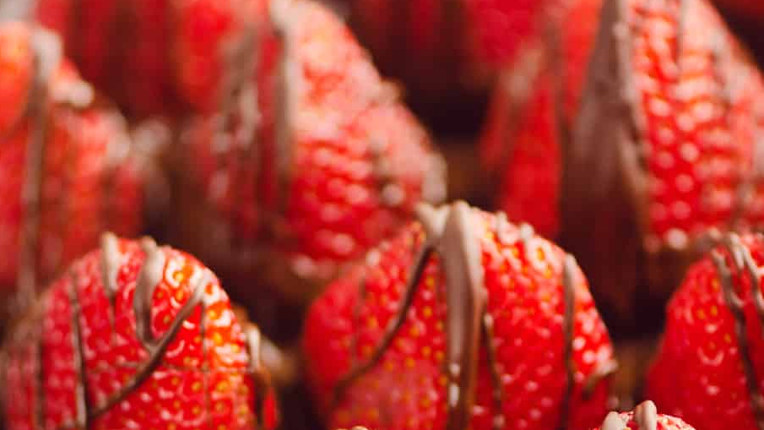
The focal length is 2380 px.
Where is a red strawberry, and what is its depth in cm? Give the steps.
Position in the image: (302, 158)
Edge pixels: (251, 301), (346, 28)
Size in pixels = √((346 - 251)² + (301 - 28)²) = 289 px
Actual size ≈ 3.5 cm
Distance from the camera = focal length × actual size / size in pixels = 2380 × 3.5 / 289 = 28.8 cm
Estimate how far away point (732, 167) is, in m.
0.282
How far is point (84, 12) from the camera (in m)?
0.330
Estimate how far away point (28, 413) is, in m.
0.268
